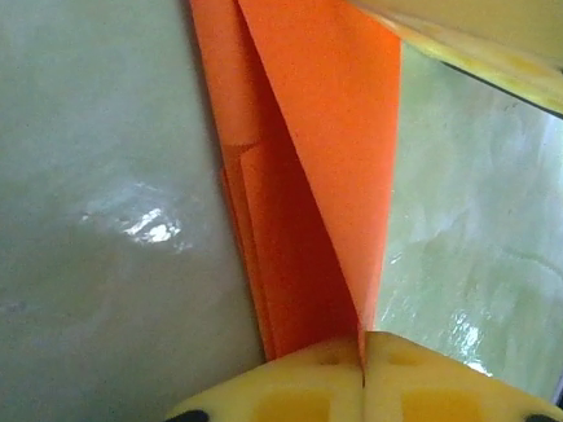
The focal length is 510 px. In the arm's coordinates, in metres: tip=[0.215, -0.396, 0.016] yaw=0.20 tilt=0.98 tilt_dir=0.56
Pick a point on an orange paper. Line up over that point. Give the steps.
Orange paper: pixel (300, 71)
Going straight down, the gripper lands at: (363, 328)
Gap right in the image ≈ -0.015 m
Gap up in the image ≈ 0.047 m
Image right, in the arm's axes = (cos(yaw), sin(yaw)) = (cos(0.20), sin(0.20)) = (0.980, 0.199)
Image up, in the arm's axes = (-sin(yaw), cos(yaw)) = (-0.199, 0.980)
Move = gap right × image right + gap up × image up = -0.015 × (0.980, 0.199) + 0.047 × (-0.199, 0.980) = (-0.024, 0.043) m
New position = tip + move = (0.215, -0.396) + (-0.024, 0.043) = (0.191, -0.353) m
Length of the move = √((-0.024)² + 0.043²) = 0.049 m
Lined up already (within 0.02 m)? 0.049 ≥ 0.02, so no
